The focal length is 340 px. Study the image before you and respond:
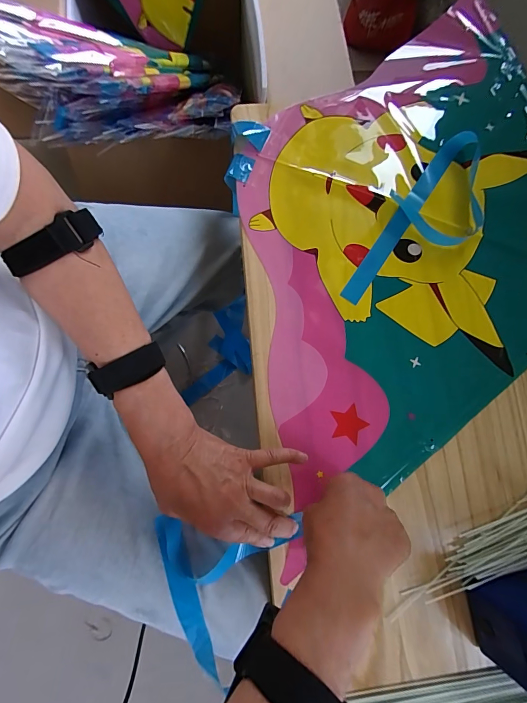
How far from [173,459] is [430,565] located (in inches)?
11.88

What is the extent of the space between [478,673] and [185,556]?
325mm

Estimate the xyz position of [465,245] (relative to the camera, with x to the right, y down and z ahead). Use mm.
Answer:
(261, -137, 432)

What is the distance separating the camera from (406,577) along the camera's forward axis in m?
0.362

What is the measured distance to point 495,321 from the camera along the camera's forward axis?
1.382 feet

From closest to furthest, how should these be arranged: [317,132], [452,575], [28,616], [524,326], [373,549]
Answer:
1. [373,549]
2. [452,575]
3. [524,326]
4. [317,132]
5. [28,616]

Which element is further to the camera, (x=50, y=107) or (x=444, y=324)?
(x=50, y=107)

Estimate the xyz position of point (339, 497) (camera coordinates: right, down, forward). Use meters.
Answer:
(0.066, 0.125, 0.288)

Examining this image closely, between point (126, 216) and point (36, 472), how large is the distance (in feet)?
1.066

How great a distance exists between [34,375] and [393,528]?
328 millimetres

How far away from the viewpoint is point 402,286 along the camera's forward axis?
0.426 meters

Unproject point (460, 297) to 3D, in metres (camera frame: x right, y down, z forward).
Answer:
(0.249, -0.068, 0.423)

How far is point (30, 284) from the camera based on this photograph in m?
0.255

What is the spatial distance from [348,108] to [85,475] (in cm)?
60.1

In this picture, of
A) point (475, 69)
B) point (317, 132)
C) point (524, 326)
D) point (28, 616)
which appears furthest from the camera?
point (28, 616)

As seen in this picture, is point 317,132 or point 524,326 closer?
point 524,326

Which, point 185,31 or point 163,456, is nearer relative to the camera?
point 163,456

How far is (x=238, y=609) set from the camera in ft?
1.131

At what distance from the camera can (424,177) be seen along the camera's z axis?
44.5cm

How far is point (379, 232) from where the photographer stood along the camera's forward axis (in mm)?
432

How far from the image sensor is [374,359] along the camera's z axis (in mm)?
408

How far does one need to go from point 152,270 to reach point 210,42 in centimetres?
72.1

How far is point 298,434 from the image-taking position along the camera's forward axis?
38.3 centimetres
